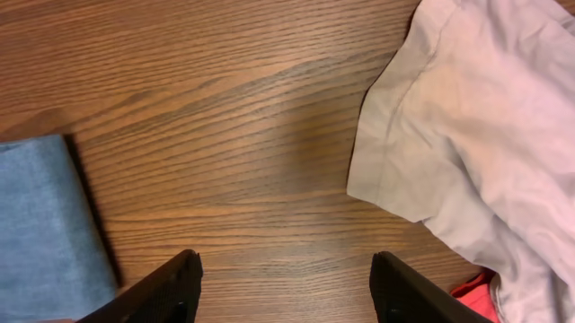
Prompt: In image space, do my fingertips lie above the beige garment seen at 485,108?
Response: No.

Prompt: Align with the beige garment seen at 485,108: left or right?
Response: Right, no doubt.

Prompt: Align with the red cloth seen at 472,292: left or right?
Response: Right, no doubt.

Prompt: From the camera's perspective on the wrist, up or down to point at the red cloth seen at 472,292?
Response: Camera frame says down.

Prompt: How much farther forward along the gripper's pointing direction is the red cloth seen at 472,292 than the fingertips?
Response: Looks like 5.1 in.

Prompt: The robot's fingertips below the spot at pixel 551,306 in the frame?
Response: No.

